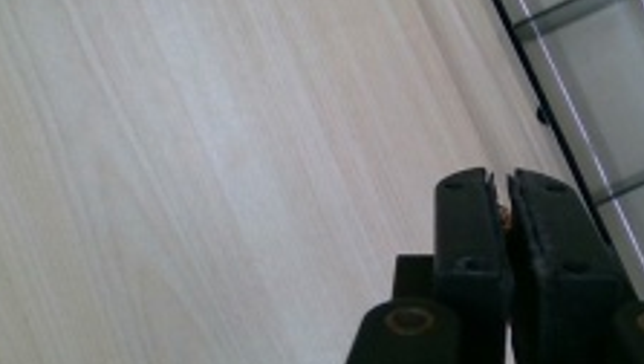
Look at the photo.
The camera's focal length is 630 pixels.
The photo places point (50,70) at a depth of twenty-five centimetres.
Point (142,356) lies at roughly twenty-four centimetres from the camera.
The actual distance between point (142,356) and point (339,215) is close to nine centimetres.
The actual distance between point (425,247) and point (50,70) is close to fifteen centimetres.
